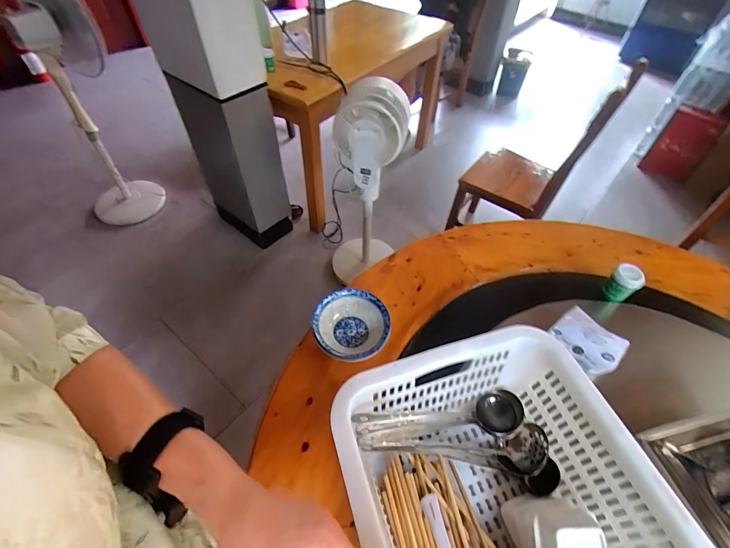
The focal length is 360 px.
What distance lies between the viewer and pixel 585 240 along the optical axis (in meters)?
0.991

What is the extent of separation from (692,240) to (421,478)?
1484 mm

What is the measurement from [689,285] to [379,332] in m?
0.818

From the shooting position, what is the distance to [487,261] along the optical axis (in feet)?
3.115

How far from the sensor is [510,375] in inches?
24.05

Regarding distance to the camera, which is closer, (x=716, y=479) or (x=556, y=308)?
(x=716, y=479)

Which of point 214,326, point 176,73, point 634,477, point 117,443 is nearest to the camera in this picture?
point 117,443

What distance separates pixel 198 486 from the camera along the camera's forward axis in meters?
0.263

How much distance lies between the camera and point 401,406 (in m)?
0.570

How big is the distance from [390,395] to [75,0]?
2139 millimetres

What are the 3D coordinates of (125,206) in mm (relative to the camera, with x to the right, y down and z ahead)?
(-1499, -422, 2236)

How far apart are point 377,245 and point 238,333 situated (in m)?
0.828

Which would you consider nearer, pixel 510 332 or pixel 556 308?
pixel 510 332

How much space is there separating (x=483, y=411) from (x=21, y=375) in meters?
0.596

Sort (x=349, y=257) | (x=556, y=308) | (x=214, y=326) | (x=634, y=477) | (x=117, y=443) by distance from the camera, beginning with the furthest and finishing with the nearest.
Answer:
1. (x=349, y=257)
2. (x=214, y=326)
3. (x=556, y=308)
4. (x=634, y=477)
5. (x=117, y=443)

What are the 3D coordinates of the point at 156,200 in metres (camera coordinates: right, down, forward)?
(-1.298, -0.455, 2.224)

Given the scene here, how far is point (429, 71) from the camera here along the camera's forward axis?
7.679 ft

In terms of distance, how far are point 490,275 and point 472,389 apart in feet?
1.222

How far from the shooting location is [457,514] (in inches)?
21.25

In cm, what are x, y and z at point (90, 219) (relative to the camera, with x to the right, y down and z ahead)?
(-172.7, -34.1, 225.5)

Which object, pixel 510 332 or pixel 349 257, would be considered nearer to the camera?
pixel 510 332

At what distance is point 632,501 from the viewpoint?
1.499 ft

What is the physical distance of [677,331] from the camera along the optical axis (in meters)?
0.795
